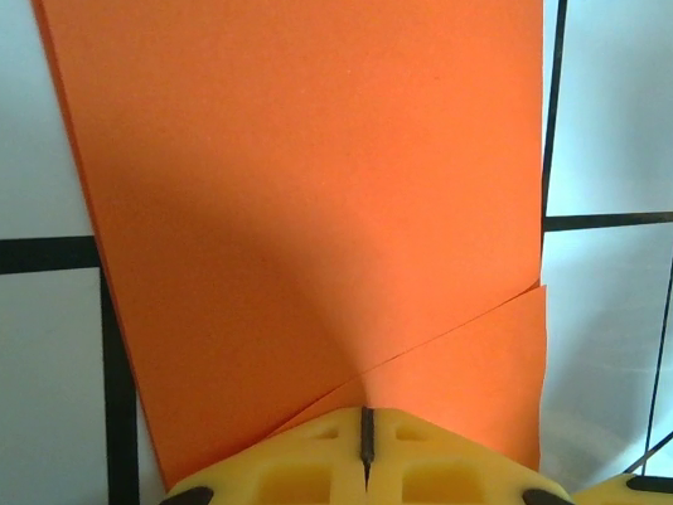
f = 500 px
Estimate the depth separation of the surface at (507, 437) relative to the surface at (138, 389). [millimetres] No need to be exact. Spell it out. sixty-one millimetres
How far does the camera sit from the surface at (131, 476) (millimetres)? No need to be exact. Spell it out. seventy millimetres
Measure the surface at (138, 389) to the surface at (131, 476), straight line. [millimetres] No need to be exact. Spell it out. thirteen millimetres
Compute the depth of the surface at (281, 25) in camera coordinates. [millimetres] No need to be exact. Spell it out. seventy-three millimetres
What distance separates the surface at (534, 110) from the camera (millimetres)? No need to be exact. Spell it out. one hundred fifteen millimetres
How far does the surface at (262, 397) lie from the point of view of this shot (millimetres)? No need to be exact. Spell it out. eighty-one millimetres
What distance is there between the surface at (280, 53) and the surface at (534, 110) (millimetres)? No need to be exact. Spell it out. sixty-nine millimetres
